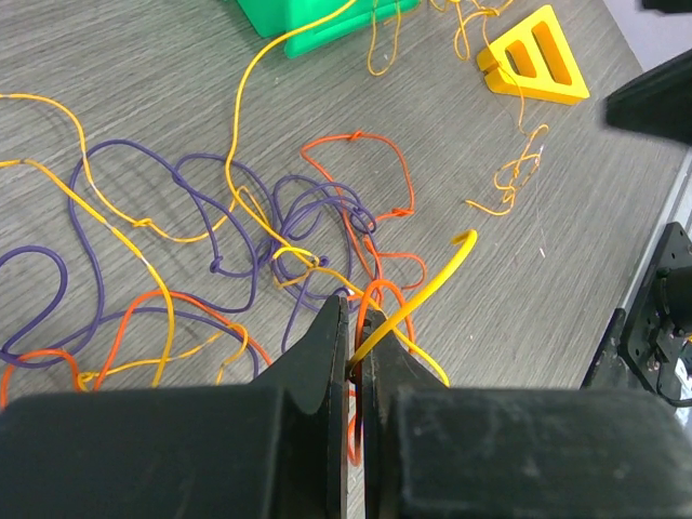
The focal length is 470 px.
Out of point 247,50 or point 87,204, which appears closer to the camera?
point 87,204

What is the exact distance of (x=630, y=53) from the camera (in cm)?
54.4

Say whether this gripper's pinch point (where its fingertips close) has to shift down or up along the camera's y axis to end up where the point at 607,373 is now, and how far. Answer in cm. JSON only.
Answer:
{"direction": "down", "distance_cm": 7.8}

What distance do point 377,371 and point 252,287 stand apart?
0.534 feet

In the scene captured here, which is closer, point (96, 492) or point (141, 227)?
point (96, 492)

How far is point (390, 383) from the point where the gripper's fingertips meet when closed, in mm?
67

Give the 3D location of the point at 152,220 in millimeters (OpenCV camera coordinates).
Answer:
(-92, -19, 227)

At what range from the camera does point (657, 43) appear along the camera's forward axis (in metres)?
0.574

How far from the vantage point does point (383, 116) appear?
12.47 inches

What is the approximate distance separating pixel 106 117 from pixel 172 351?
11.6cm

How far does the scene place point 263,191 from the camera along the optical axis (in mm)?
259

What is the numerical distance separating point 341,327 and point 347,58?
246mm

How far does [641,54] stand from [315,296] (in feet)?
1.869

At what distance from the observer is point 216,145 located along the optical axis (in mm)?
251

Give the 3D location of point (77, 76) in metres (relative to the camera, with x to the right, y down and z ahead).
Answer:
(-0.126, -0.086, 0.224)

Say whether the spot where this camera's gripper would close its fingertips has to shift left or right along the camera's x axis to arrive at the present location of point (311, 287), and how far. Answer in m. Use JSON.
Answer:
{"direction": "left", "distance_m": 0.022}

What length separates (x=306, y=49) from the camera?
26.0cm

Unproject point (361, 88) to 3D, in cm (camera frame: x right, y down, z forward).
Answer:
(1.1, -11.5, 31.3)

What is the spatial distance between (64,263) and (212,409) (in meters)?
0.204

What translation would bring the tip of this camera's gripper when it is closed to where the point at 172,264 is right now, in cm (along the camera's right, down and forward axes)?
(-8.6, -1.6, 7.8)

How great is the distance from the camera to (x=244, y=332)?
0.235m

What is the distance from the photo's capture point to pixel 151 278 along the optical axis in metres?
0.221

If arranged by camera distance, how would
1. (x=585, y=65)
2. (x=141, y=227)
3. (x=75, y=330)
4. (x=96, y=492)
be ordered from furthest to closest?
(x=585, y=65) > (x=141, y=227) > (x=75, y=330) > (x=96, y=492)

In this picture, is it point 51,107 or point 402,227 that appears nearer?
point 51,107

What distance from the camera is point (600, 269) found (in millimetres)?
412

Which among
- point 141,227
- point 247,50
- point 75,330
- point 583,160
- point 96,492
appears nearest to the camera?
point 96,492

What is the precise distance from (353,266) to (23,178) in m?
0.165
